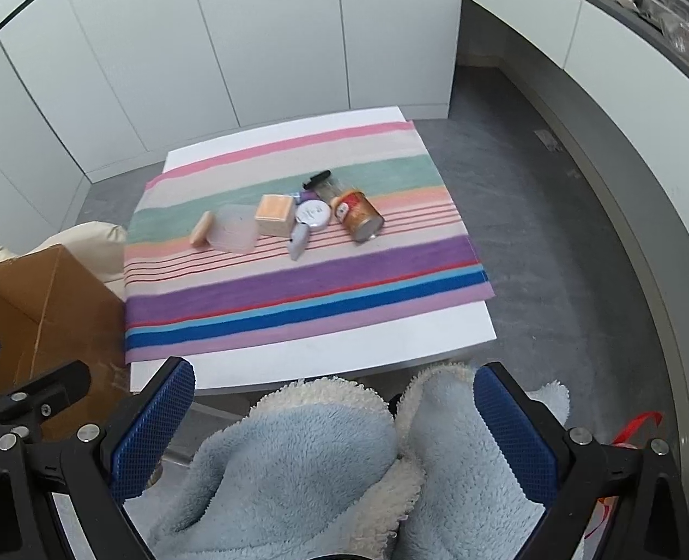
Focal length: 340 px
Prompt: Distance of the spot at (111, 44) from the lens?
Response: 79.0 cm

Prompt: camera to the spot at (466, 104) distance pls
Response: 141.3 cm

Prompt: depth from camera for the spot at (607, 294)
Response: 92.2 cm

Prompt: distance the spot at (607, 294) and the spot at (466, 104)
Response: 108.3 cm

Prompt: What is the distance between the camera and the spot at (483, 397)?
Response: 10.4 cm

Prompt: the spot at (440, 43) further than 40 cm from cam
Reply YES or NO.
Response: YES

